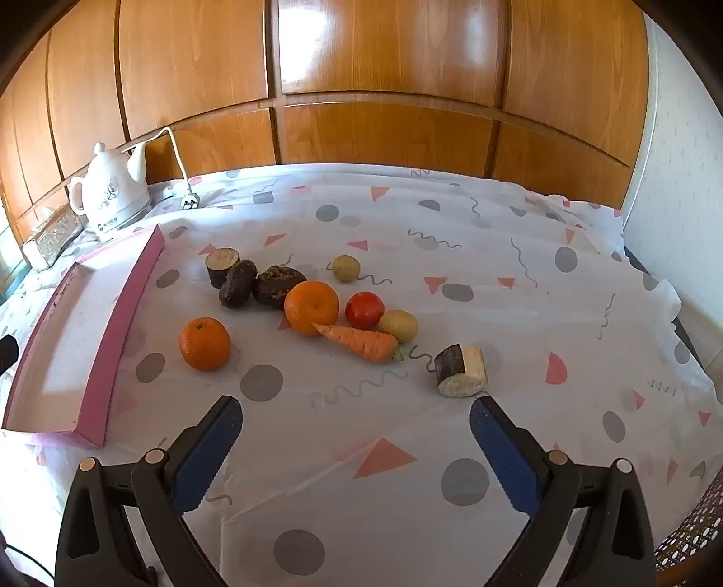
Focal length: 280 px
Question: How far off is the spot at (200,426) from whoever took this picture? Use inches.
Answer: 3.1 inches

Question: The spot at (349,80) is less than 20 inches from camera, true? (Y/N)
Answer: Y

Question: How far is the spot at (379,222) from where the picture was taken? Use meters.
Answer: 0.340 meters

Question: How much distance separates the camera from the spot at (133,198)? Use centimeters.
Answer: 37.0 centimeters

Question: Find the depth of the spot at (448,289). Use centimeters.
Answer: 25.2 centimeters

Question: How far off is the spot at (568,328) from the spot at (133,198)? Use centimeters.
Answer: 69.5 centimeters

